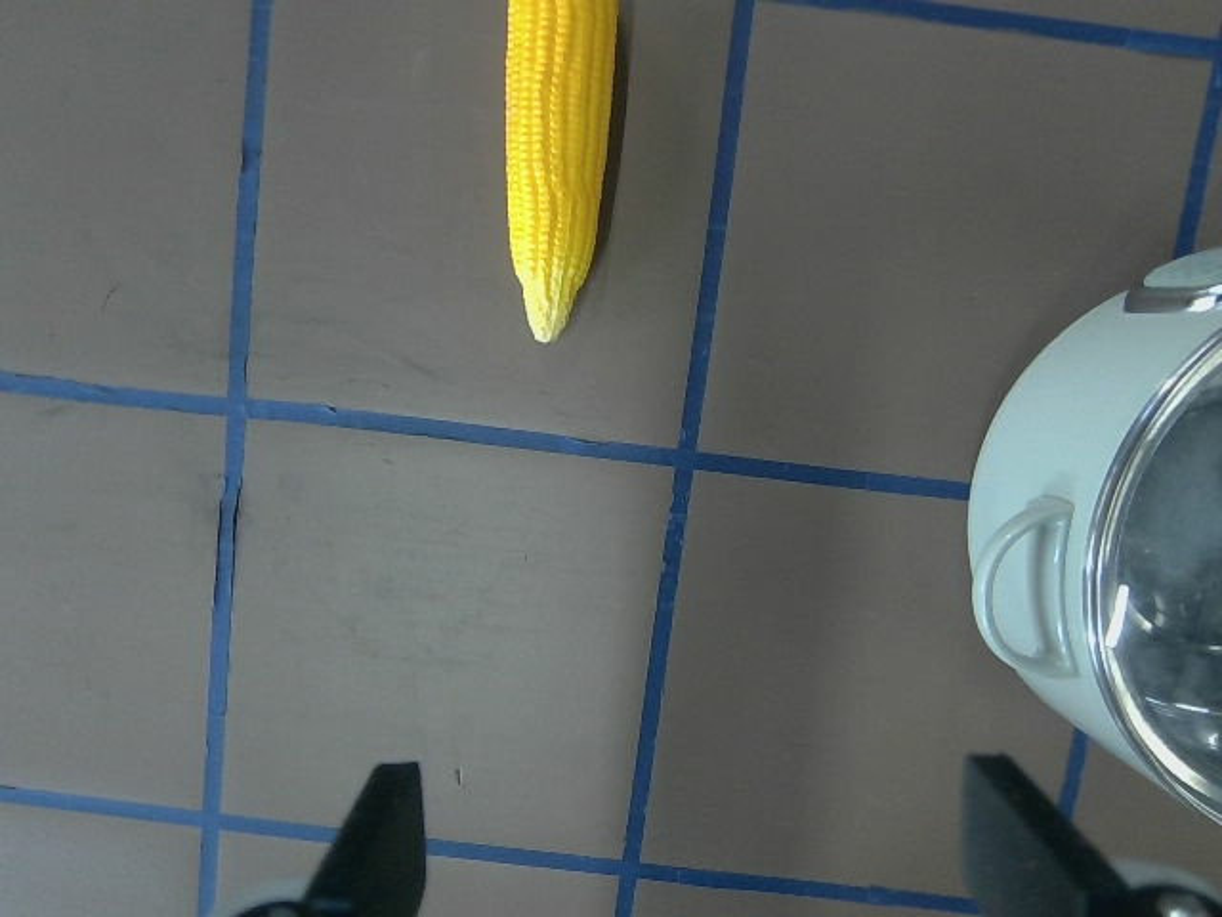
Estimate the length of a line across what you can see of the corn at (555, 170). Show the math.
Physical size: about 4.7 cm
Endpoints: (506, 168), (605, 172)
Size in pixels = sqrt((605 - 506)^2 + (172 - 168)^2) = 99 px
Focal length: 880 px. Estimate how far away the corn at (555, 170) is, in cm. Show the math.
Depth = focal length * physical size / size in pixels = 880 * 4.7 / 99 = 41.8 cm
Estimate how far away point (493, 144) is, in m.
0.450
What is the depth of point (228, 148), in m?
0.449
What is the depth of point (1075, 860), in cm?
11.2
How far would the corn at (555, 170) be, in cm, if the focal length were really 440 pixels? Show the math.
Depth = focal length * physical size / size in pixels = 440 * 4.7 / 99 = 20.9 cm
